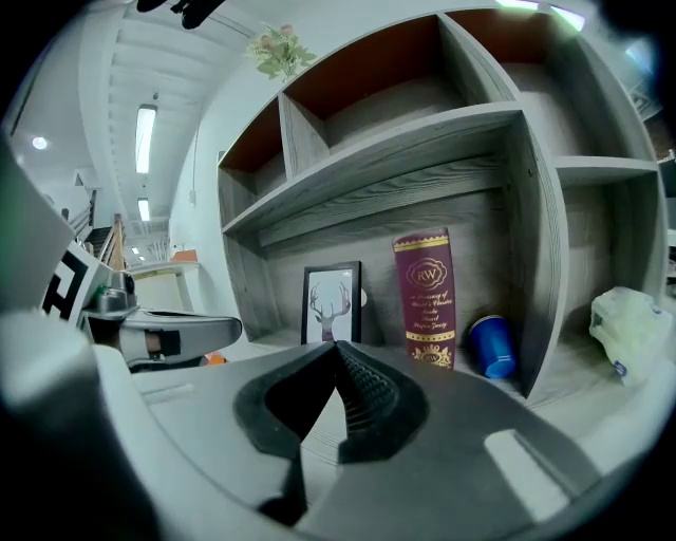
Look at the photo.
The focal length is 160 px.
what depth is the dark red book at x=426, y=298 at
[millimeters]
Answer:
roughly 112 millimeters
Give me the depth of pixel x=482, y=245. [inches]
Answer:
roughly 8.1 inches
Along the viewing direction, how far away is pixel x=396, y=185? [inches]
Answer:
roughly 9.8 inches
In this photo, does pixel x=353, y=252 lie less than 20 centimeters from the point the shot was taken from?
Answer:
no
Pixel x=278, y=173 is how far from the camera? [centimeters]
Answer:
roughly 41.1 centimeters
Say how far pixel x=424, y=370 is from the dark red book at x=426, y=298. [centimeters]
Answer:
roughly 6.0 centimeters
